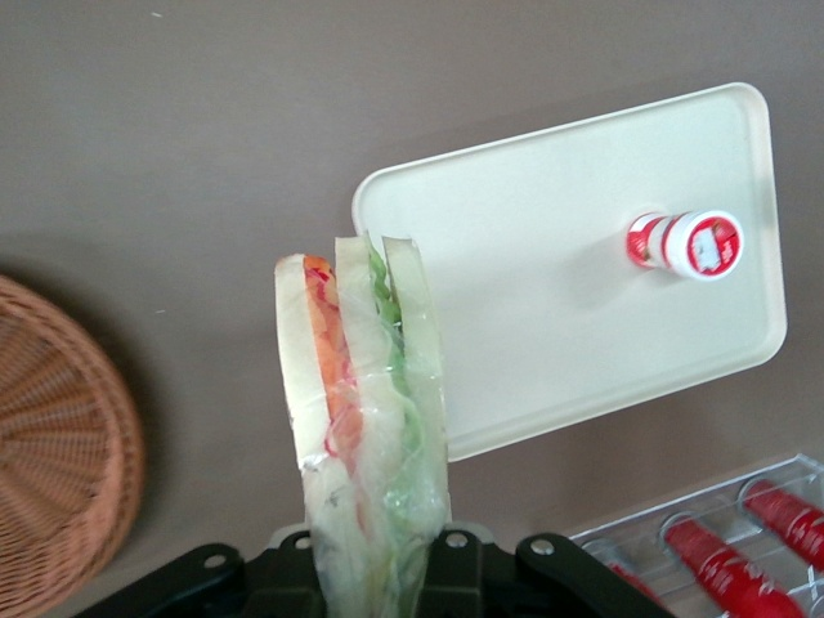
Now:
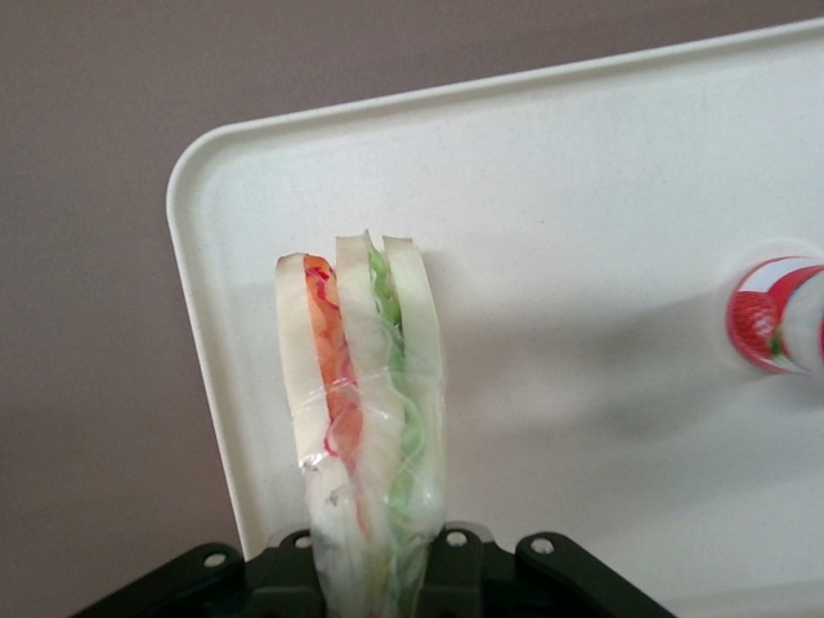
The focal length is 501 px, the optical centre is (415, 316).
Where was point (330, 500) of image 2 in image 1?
moved
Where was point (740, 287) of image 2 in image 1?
[631, 229]
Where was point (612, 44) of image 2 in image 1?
[564, 114]
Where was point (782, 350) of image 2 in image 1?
[649, 257]
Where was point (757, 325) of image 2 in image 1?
[638, 246]
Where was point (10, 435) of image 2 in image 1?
[263, 347]
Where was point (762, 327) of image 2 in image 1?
[640, 247]
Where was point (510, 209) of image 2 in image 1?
[521, 200]
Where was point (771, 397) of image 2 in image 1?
[648, 281]
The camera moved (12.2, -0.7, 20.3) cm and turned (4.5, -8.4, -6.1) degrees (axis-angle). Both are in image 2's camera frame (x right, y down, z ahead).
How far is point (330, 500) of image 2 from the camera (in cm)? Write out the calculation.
Match in image 1: it moved, so can't triangulate
Depth by eye: about 12.1 cm
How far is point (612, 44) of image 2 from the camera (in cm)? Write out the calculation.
Match in image 1: (564, 114)
Lens distortion: small
Without the rotation = (564, 114) rotated by (-4.5, 8.4, 6.1) degrees = (662, 169)
Shift in y = 169 - 44 = 125 px
Pixels from centre = 169 - 316 = -147 px
Depth = (focal length * move down - pixels from centre * move ahead) / shift = (501 * (-0.7) - (-147) * 20.3) / 125 = (-350.7 - (-2984.1)) / 125 = 2633.4 / 125 = 21.1 cm
